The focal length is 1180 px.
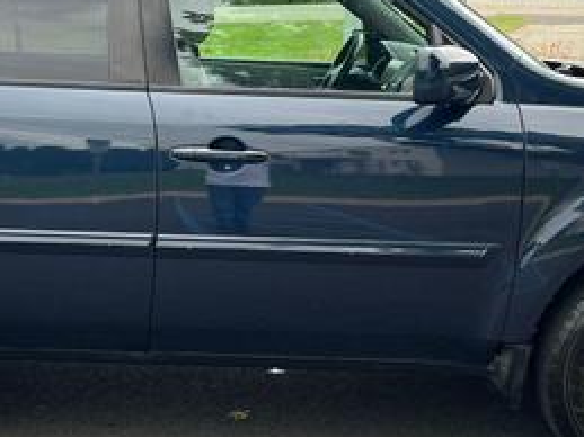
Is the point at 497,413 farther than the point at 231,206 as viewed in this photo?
Yes

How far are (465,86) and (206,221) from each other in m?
0.90

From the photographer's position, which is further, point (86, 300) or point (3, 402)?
point (3, 402)

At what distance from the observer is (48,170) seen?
12.0ft

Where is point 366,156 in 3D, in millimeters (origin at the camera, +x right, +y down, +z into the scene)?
(229, -194, 3722)

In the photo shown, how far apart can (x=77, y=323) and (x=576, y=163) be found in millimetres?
1664

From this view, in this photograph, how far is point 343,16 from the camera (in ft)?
13.4

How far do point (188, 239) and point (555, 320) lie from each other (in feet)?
3.99

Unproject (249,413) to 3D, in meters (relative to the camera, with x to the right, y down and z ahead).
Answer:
(-0.17, 0.75, 4.53)

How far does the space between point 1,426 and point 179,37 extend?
1610 millimetres

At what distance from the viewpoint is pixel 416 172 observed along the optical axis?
3741mm

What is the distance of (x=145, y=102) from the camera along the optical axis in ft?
12.1

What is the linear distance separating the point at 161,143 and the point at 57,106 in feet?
1.15

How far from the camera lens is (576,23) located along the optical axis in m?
34.2

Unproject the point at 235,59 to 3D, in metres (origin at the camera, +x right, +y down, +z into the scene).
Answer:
(-0.19, -0.54, 4.00)

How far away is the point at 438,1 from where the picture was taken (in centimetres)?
388

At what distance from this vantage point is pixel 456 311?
3854 mm

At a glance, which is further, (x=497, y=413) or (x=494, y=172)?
(x=497, y=413)

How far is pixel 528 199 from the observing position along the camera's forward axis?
3.79m

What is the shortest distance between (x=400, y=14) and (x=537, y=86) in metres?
0.50

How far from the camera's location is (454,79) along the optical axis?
3.63 m
